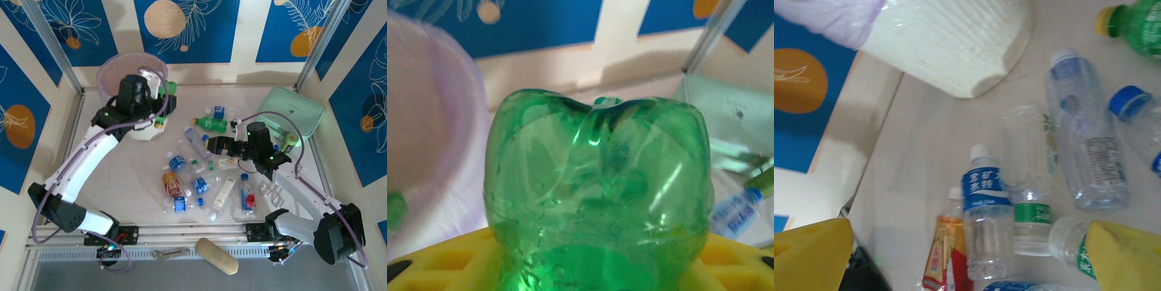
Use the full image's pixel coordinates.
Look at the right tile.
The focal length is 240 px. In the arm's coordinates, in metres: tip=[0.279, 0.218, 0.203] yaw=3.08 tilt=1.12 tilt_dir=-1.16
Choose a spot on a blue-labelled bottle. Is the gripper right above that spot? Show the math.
Blue-labelled bottle: at (983, 218)
Spot straight below the gripper: (1111, 250)
Offset right in the picture ≈ -0.106 m
Offset up in the picture ≈ 0.034 m
Picture right, in the arm's axes = (cos(yaw), sin(yaw)) = (cos(3.08), sin(3.08)) = (-0.998, 0.062)
Picture up, in the arm's axes = (-sin(yaw), cos(yaw)) = (-0.062, -0.998)
Move = offset right * picture right + offset up * picture up = -0.106 * (-0.998, 0.062) + 0.034 * (-0.062, -0.998) = (0.104, -0.041) m
New position = tip + move = (0.279, 0.218) + (0.104, -0.041) = (0.383, 0.177) m
Distance to move = sqrt(0.104^2 + (-0.041)^2) = 0.112 m
Lined up (within 0.02 m)? 0.112 >= 0.02, so no
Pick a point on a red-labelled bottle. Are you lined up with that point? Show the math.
Red-labelled bottle: at (943, 261)
Spot straight below the gripper: (1111, 250)
Offset right in the picture ≈ -0.173 m
Offset up in the picture ≈ -0.009 m
Picture right, in the arm's axes = (cos(yaw), sin(yaw)) = (cos(3.08), sin(3.08)) = (-0.998, 0.062)
Picture up, in the arm's axes = (-sin(yaw), cos(yaw)) = (-0.062, -0.998)
Move = offset right * picture right + offset up * picture up = -0.173 * (-0.998, 0.062) + (-0.009) * (-0.062, -0.998) = (0.173, -0.002) m
New position = tip + move = (0.279, 0.218) + (0.173, -0.002) = (0.452, 0.216) m
Distance to move = sqrt(0.173^2 + (-0.002)^2) = 0.173 m
Lined up (within 0.02 m)? 0.173 >= 0.02, so no
